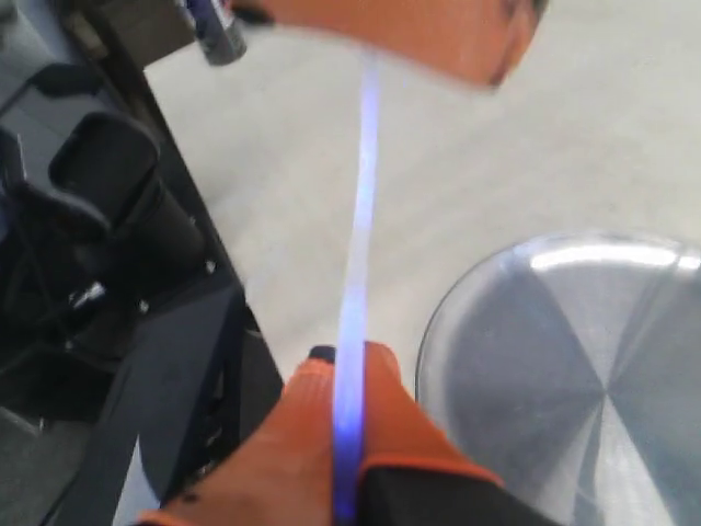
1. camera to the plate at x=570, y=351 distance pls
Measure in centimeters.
about 40.2 cm
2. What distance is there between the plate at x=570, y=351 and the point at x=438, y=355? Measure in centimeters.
about 9.6 cm
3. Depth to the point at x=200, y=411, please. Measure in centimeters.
about 49.2 cm
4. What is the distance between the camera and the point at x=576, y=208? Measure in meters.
about 0.479 m
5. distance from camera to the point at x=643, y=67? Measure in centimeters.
about 56.4 cm
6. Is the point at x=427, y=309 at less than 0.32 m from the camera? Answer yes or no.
no
